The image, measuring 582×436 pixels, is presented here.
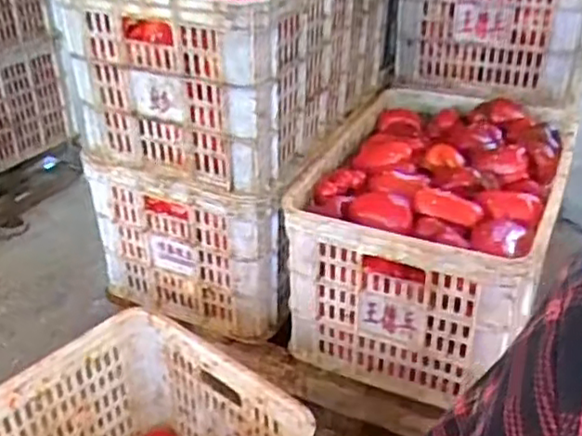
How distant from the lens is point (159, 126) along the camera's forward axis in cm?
94.6

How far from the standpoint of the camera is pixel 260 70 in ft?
2.806

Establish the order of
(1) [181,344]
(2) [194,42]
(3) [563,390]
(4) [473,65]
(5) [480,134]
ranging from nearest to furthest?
(3) [563,390]
(2) [194,42]
(1) [181,344]
(5) [480,134]
(4) [473,65]

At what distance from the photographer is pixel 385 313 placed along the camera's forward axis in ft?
3.178

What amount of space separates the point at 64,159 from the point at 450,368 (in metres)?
1.271

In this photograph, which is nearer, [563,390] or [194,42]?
[563,390]

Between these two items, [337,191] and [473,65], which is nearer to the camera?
[337,191]

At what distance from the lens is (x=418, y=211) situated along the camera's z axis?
94.0 centimetres

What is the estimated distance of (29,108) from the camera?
1.526 m

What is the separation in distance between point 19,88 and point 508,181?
1088 mm

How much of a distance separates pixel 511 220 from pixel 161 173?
0.512 metres

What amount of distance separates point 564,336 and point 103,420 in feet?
3.080

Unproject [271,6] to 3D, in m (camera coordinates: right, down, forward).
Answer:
(-0.023, -0.249, 0.780)

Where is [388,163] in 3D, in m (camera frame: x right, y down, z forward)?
(0.153, -0.085, 1.048)

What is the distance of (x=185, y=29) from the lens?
0.825 m

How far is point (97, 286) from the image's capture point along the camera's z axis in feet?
4.702

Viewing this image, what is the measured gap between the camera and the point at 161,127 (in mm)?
944

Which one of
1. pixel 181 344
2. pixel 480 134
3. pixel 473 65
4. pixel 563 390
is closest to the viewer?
pixel 563 390

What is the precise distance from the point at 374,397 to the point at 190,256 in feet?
1.223

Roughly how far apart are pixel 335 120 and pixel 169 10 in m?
0.394

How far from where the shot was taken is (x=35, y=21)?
4.742ft

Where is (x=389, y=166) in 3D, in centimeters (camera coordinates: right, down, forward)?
(15.4, -8.1, 104.3)

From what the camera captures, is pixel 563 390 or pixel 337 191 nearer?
pixel 563 390
